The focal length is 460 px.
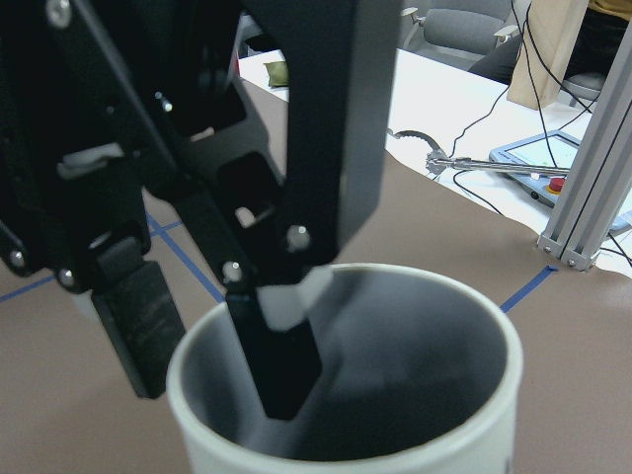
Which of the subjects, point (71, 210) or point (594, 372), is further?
point (594, 372)

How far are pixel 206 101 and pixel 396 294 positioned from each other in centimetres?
7.3

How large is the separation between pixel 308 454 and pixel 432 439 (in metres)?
0.038

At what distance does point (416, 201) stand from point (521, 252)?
0.552 feet

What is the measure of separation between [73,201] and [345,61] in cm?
9.1

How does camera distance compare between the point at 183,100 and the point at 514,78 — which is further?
the point at 514,78

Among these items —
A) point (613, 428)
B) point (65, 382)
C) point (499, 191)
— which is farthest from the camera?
point (499, 191)

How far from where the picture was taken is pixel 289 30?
0.089 meters

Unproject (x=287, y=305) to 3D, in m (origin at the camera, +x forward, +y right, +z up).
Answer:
(0.127, -0.008, -0.020)

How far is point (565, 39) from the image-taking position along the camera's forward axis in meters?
1.083

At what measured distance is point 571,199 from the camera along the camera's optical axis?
1.777ft

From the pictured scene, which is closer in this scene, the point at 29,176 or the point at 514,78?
the point at 29,176

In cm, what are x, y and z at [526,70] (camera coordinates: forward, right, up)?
(114.7, 53.1, 41.6)

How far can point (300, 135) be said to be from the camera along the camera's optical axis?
96 mm

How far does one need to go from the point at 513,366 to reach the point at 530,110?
4.060 ft

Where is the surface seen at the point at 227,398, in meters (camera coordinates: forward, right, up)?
(0.119, -0.023, -0.043)

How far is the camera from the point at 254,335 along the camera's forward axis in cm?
13.1

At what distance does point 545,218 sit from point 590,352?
0.391 meters

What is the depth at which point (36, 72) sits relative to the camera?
0.381 ft

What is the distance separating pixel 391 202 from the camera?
2.283 feet

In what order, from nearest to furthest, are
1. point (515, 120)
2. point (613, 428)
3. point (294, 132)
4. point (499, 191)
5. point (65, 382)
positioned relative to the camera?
point (294, 132)
point (613, 428)
point (65, 382)
point (499, 191)
point (515, 120)

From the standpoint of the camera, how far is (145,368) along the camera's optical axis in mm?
153

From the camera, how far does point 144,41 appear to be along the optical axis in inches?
4.23
